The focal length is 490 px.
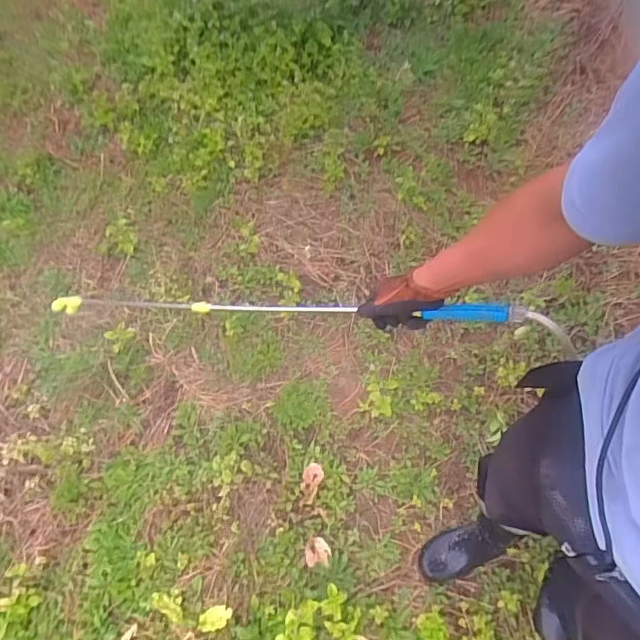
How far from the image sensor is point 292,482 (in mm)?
1225

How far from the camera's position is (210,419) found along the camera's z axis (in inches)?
50.66

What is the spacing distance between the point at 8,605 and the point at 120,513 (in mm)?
269

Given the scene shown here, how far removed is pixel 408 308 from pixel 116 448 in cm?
93.1

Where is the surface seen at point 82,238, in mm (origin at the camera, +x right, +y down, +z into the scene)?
(-786, -270, 1620)

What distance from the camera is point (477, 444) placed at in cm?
130.5

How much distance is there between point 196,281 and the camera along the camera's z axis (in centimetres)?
149.8

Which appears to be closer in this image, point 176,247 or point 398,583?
point 398,583

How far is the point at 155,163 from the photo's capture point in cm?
180.9

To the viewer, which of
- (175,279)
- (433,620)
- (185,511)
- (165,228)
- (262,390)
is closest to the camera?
(433,620)

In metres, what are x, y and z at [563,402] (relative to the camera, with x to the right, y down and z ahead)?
(0.281, 0.095, 0.565)

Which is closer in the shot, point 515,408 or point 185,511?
point 185,511

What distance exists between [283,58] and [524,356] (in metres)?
1.417

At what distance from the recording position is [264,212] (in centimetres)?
166.5

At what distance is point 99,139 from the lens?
1.922 metres

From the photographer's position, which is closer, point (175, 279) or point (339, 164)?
point (175, 279)

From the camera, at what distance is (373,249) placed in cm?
159.0

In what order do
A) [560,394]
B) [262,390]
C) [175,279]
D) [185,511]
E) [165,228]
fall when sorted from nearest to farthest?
[560,394]
[185,511]
[262,390]
[175,279]
[165,228]

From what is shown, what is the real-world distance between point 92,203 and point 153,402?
0.836m

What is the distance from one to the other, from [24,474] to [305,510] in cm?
70.4

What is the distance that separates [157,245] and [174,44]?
0.976 metres

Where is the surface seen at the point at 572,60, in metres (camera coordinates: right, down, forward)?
(1.012, -1.040, 1.963)

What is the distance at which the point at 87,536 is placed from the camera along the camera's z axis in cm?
113.4
